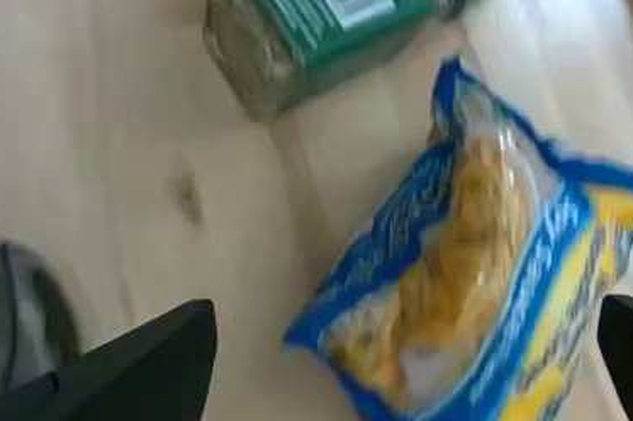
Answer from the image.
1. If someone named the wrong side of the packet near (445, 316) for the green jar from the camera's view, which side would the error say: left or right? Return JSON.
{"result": "right"}
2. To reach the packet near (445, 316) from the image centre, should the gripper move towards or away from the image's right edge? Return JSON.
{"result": "towards"}
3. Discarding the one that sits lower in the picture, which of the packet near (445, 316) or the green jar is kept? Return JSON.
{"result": "the green jar"}
